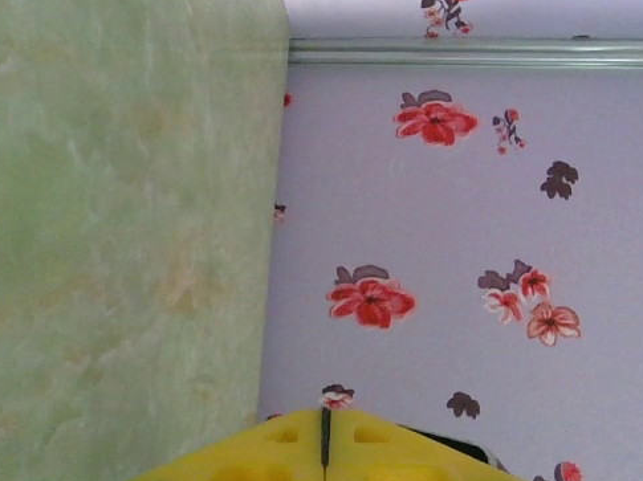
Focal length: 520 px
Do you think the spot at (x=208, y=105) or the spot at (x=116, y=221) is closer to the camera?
The spot at (x=116, y=221)
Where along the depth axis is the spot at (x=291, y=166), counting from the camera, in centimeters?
75.6 cm
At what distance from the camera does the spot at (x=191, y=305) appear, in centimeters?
39.8 cm
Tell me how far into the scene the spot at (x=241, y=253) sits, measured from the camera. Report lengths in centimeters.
53.9 cm
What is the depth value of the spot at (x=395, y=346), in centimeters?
69.7 cm
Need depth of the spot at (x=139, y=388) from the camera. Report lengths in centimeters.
31.5 cm
